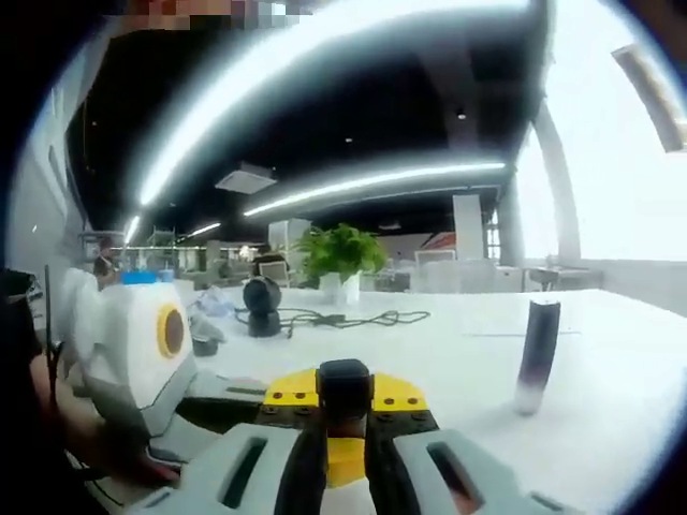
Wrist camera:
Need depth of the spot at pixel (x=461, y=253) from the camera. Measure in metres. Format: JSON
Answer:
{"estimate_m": 4.408}
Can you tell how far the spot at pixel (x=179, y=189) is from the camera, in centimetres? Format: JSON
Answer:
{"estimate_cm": 335.1}
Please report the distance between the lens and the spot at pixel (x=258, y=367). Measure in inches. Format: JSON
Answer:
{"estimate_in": 13.0}
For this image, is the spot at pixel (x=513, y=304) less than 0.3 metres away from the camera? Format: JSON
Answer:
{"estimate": false}
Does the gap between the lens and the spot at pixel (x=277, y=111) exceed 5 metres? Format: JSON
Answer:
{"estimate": false}
